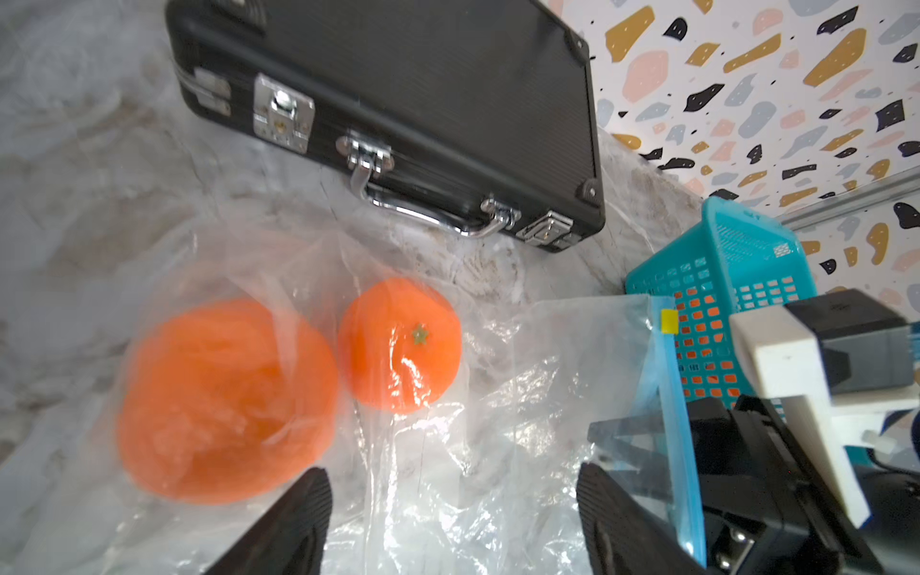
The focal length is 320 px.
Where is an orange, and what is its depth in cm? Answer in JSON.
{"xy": [400, 342], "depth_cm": 16.5}
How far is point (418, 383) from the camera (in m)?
0.169
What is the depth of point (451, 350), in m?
0.182
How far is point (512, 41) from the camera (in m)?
0.253
